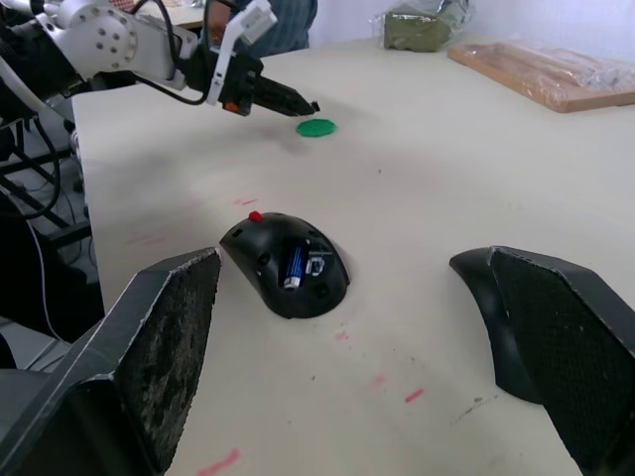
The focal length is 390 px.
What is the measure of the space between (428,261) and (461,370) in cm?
8.9

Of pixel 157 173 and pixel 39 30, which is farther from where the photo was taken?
pixel 157 173

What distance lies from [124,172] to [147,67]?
0.113 meters

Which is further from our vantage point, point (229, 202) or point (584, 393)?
point (229, 202)

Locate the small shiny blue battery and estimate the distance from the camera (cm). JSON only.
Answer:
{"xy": [295, 266], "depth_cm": 25.2}

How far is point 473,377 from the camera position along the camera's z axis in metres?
0.204

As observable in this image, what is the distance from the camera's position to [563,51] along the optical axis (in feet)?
2.138

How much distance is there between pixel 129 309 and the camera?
6.4 cm

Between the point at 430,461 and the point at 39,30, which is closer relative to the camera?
the point at 430,461

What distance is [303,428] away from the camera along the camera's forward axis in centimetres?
18.9

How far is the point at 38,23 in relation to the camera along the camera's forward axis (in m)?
0.326

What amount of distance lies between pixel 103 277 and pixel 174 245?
2.21 inches

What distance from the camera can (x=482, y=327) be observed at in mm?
230

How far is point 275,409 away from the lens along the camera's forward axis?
198 mm

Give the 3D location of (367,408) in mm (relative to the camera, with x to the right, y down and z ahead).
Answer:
(26, 86, 195)

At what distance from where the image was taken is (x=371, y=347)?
0.225 m

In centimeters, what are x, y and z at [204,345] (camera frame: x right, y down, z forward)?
(-2.5, 2.5, 8.8)

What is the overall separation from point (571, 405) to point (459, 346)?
0.157m
